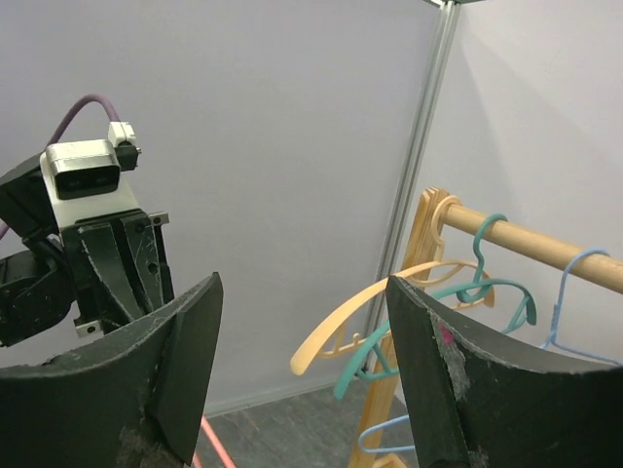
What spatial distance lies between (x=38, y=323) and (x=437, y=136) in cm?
83.0

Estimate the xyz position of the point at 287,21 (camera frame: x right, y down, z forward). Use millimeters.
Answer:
(-41, -390, 693)

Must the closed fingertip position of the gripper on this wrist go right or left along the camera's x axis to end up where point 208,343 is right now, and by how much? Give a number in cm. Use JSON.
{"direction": "left", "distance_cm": 3.2}

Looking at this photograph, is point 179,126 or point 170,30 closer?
point 170,30

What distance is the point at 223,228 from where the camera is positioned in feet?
2.531

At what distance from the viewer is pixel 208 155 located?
2.317 feet

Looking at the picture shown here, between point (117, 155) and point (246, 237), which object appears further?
point (246, 237)

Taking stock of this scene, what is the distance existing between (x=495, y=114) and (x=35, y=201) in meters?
0.779

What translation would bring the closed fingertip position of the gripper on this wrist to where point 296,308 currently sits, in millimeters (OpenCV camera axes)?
(-31, 161, 789)

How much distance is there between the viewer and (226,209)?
2.495ft

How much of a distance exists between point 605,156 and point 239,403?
34.22 inches

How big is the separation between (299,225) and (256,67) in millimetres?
338

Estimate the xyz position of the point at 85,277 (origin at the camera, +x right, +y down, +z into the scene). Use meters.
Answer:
(-0.170, 0.032, 0.286)

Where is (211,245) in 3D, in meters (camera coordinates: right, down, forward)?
(-0.199, 0.021, 0.772)

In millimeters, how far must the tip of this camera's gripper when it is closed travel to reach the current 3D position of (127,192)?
224

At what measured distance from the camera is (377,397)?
0.590m

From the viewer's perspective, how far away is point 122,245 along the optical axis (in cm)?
28.9

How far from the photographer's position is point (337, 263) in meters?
0.952

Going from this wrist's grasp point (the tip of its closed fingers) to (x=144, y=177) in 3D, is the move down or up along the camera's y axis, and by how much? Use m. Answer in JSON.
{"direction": "up", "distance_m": 0.120}

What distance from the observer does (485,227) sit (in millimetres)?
433

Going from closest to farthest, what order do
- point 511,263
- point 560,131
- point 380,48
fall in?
1. point 560,131
2. point 511,263
3. point 380,48

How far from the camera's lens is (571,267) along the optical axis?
367 millimetres

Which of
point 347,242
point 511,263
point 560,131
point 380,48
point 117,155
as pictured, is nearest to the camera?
point 117,155

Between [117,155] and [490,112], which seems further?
[490,112]

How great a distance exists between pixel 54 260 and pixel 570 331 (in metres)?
0.764

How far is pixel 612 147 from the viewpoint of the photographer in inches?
23.44

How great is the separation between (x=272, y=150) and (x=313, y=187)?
5.21 inches
